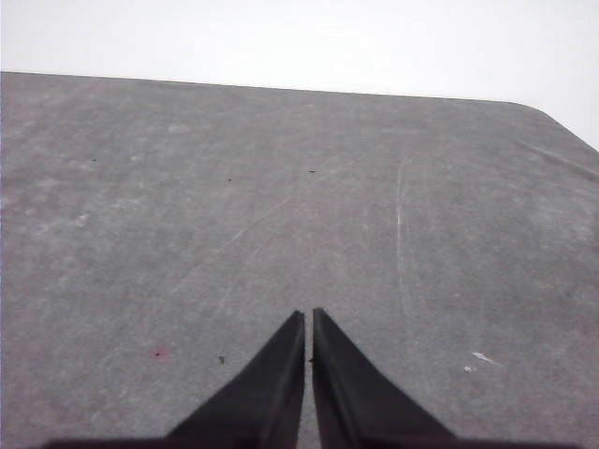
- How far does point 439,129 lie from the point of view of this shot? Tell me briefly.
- About 58 cm from the camera.
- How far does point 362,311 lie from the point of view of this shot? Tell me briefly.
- About 28 cm from the camera.
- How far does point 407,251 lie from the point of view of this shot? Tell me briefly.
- About 34 cm from the camera.
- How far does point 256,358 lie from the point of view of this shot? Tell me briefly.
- About 9 cm from the camera.
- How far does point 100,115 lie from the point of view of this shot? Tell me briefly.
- About 54 cm from the camera.
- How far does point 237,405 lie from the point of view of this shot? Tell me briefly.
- About 7 cm from the camera.
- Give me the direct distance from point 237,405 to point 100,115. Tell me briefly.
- Straight line: 55 cm.
